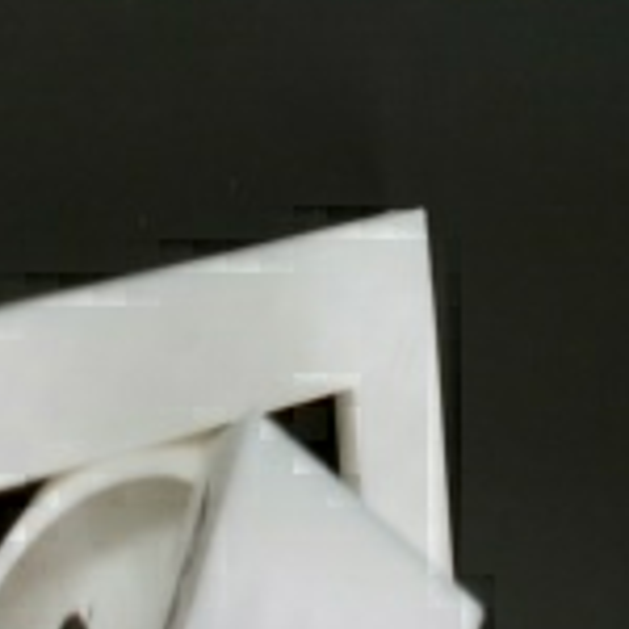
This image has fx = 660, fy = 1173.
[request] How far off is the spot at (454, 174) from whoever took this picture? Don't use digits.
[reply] Eighteen centimetres.
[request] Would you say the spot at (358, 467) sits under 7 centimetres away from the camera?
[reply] No.
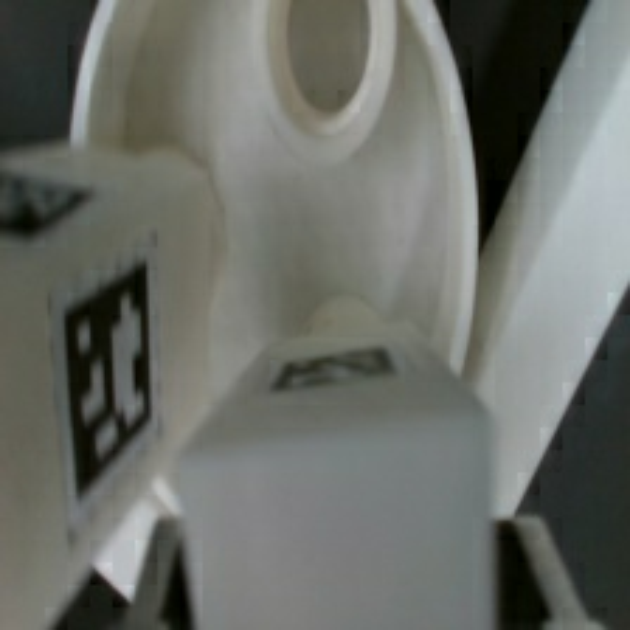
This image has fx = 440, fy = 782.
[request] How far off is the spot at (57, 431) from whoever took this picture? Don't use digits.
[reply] Seven centimetres.
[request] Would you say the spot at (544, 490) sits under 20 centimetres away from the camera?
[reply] Yes.
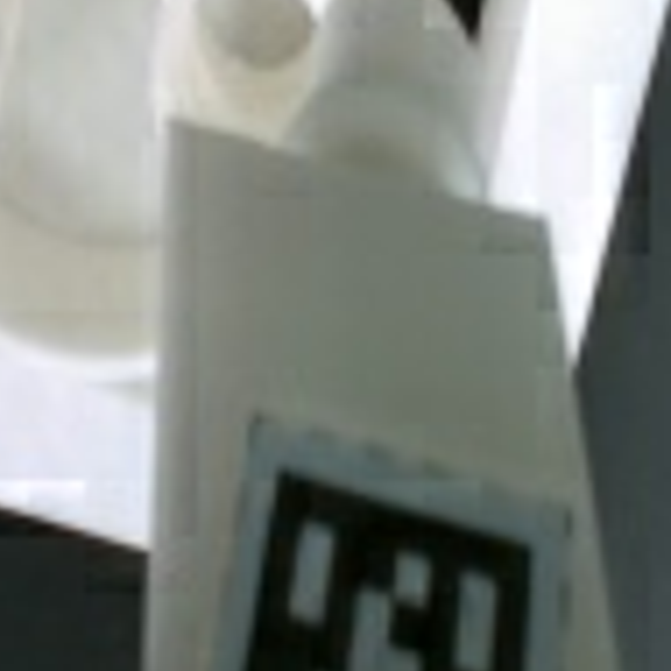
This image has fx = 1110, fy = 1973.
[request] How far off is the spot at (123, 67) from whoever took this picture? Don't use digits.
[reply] Twenty centimetres.
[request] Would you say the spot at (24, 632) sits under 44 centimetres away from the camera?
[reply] Yes.
